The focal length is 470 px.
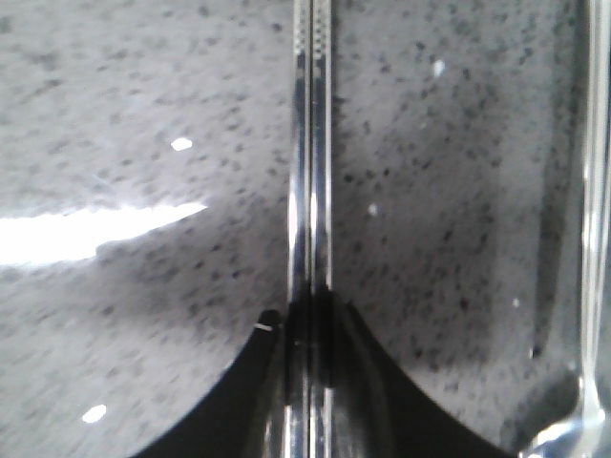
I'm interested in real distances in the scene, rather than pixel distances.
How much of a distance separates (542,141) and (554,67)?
1.8cm

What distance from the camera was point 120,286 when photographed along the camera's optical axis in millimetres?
121

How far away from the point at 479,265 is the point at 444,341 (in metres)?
0.02

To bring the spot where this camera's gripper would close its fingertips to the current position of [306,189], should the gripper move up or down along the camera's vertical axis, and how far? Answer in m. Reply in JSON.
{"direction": "up", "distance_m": 0.039}

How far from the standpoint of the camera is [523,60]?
11.2 cm

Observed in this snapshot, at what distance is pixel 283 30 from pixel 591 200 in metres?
0.09

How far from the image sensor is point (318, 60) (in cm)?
10.9

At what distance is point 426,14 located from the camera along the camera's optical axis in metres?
0.11

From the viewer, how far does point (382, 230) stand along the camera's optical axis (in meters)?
0.12

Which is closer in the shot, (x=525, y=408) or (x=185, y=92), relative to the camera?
(x=185, y=92)

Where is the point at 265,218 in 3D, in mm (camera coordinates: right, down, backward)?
(-9, 0, -118)

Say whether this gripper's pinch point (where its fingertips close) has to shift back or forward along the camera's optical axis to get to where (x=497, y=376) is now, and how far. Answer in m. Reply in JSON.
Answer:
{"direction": "forward", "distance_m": 0.018}

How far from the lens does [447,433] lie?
2.57 inches

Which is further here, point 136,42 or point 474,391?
point 474,391

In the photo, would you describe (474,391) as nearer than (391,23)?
No

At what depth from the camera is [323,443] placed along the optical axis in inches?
5.08

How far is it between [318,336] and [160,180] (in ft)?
0.18

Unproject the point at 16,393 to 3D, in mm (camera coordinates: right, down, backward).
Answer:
(-76, 47, -126)

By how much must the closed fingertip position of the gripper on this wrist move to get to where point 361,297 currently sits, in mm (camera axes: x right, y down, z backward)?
(13, -11, -9)

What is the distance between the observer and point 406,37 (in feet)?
0.36

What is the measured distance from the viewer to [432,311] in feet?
0.42

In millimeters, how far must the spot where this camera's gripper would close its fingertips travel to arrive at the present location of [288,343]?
9

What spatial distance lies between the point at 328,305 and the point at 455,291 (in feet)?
0.12

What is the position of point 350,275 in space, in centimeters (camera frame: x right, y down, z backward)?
(1.3, 1.5, -12.4)

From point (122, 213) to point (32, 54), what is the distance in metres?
0.04
